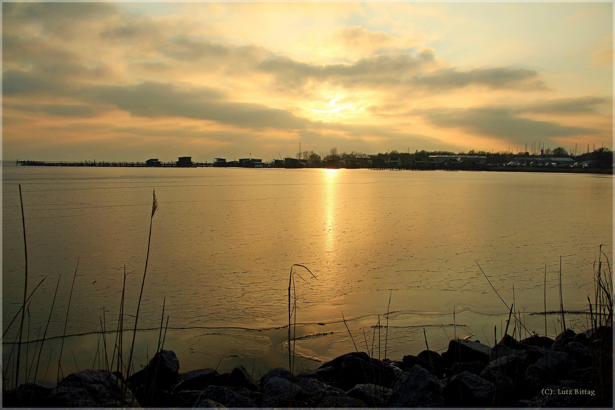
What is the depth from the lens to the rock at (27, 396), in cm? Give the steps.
Opposite edges: (8, 393), (50, 393)
Actual span across the view ≈ 32.1 cm
Apparent span = 50 - 8 = 42 px
Focal length ≈ 400 px
Depth = focal length × actual span / apparent span = 400 × 32.1 / 42 = 305.7 cm
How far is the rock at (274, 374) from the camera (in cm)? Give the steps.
Opposite edges: (260, 382), (294, 376)
Actual span across the view ≈ 32.0 cm
Apparent span = √((294 - 260)² + (382 - 376)²) = 35 px
Depth = focal length × actual span / apparent span = 400 × 32.0 / 35 = 365.7 cm
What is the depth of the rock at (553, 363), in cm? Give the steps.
Opposite edges: (547, 351), (575, 368)
Actual span across the view ≈ 29.8 cm
Apparent span = √((575 - 547)² + (368 - 351)²) = 33 px
Depth = focal length × actual span / apparent span = 400 × 29.8 / 33 = 361.2 cm
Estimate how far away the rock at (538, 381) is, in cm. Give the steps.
Opposite edges: (522, 395), (552, 375)
Actual span across the view ≈ 29.6 cm
Apparent span = √((552 - 522)² + (395 - 375)²) = 36 px
Depth = focal length × actual span / apparent span = 400 × 29.6 / 36 = 328.9 cm
